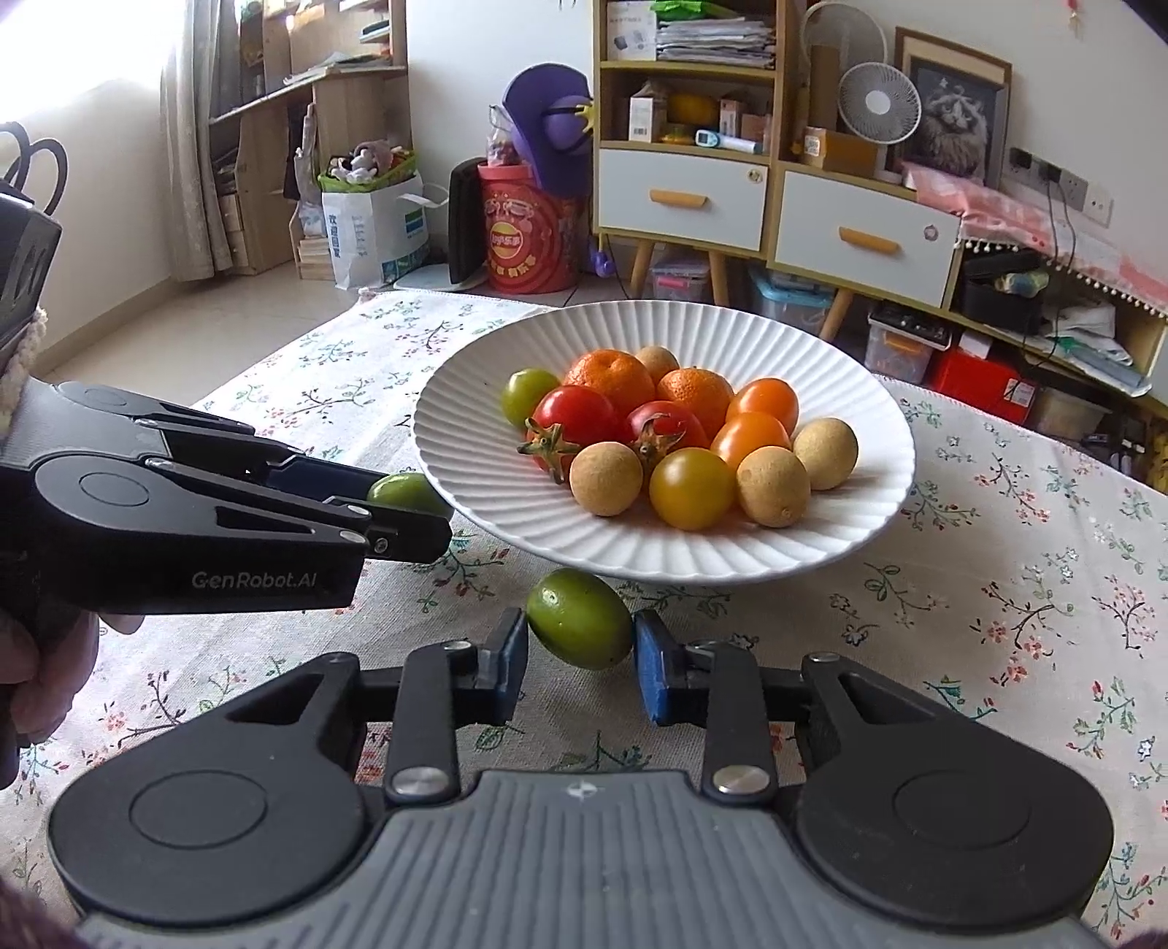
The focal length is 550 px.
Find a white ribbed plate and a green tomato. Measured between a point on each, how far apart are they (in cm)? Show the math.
White ribbed plate: pixel (464, 436), depth ≈ 21.3 cm
Green tomato: pixel (577, 614), depth ≈ 13.7 cm
Difference in the image plane ≈ 7.0 cm
Depth difference = 21.3 - 13.7 = 7.6 cm
Straight-line distance = √(difference in the image plane² + depth difference²) = √(7.0² + 7.6²) = 10.3 cm
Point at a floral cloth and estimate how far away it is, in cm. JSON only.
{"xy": [1012, 594], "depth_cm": 18.2}
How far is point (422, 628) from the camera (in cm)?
18.2
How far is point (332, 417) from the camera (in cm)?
29.2
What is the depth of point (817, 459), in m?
0.178
